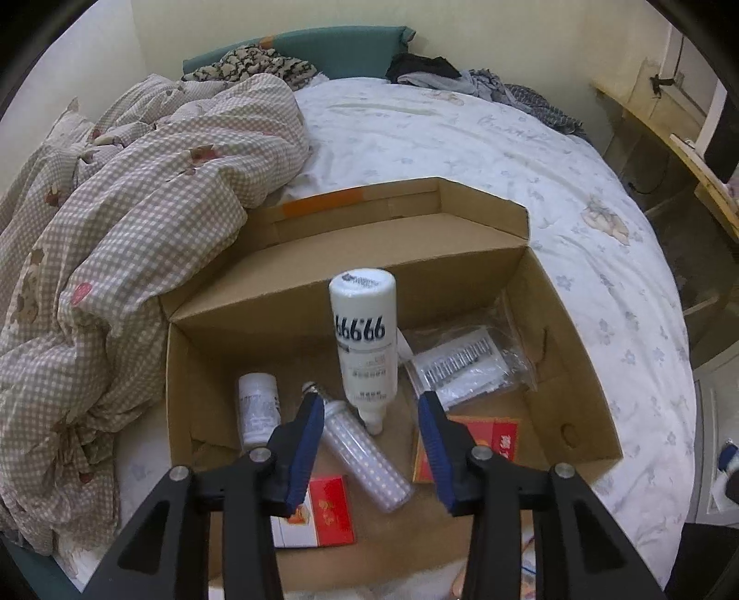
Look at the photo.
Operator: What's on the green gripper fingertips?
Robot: The fingertips are blue, not green.
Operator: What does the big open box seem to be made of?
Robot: It seems to be made of brown cardboard.
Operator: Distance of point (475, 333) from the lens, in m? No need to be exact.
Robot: 0.25 m from the camera.
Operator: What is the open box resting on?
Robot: A bed.
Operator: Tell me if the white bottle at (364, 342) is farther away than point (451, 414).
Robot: no
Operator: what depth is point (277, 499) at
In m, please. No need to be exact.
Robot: Maybe 0.06 m.
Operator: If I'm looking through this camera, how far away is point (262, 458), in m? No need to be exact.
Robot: Roughly 0.07 m from the viewpoint.
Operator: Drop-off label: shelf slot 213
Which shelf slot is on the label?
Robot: Slot 213.
